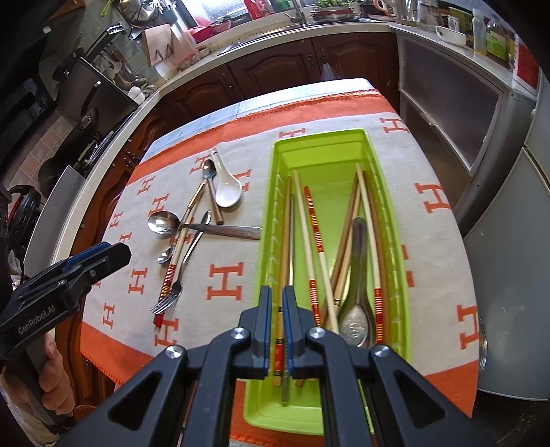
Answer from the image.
In this image, the depth of the spot at pixel <311, 163> is roughly 0.267 meters.
The spot at pixel <157, 150> appears at a camera distance of 0.507 meters.
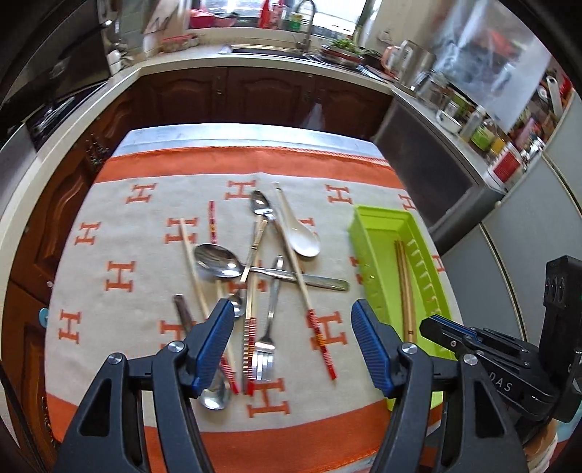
In this image, the depth of the spot at pixel <395, 261> is roughly 0.335 meters.
The spot at pixel <353, 94> appears at a camera distance of 0.794 meters.
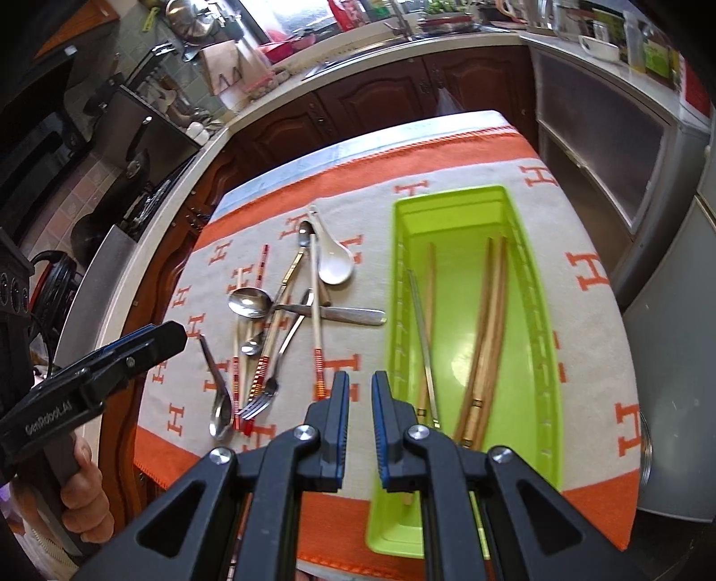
In this image, the depth of the spot at pixel <471, 128> is roughly 0.362 meters.
The spot at pixel <517, 327> appears at a camera distance of 0.198 meters.
